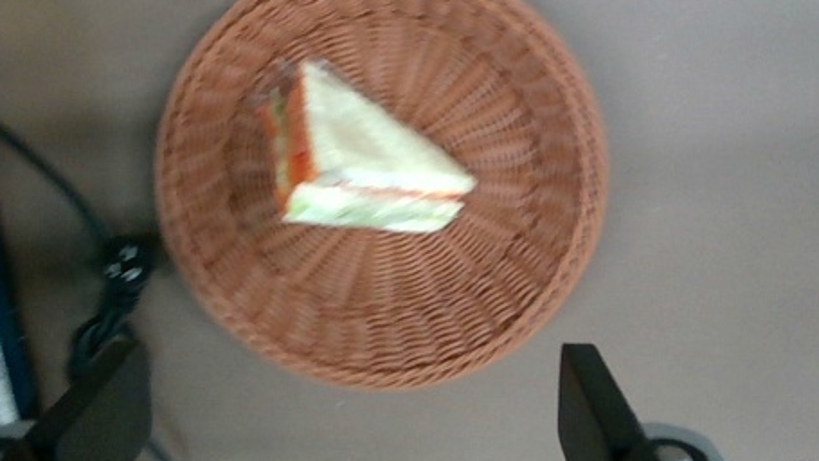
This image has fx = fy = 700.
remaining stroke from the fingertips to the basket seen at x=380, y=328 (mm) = 331
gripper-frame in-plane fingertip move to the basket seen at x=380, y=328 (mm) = 9 to the left, 151 down
